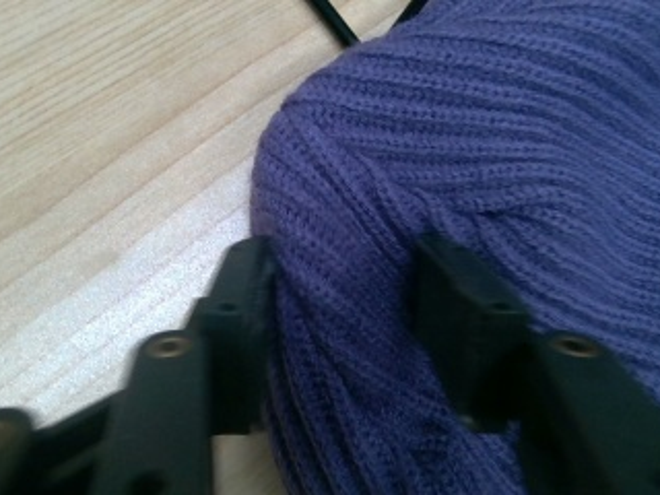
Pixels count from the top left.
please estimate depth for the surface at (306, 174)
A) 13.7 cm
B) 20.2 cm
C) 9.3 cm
C
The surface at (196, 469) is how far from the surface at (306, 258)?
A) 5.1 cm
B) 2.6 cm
A
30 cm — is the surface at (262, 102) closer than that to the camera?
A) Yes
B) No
A
